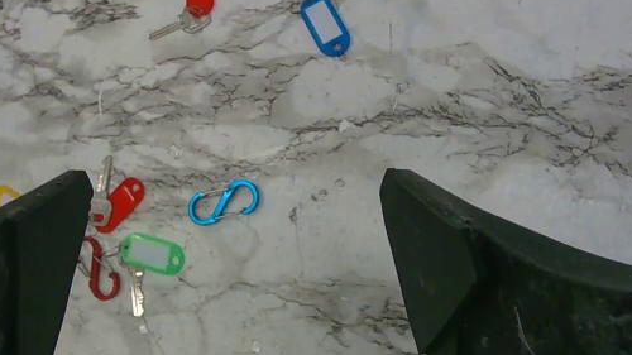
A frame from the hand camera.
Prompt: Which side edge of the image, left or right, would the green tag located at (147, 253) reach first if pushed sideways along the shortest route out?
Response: Left

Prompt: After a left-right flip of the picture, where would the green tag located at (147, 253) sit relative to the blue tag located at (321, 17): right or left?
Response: Right

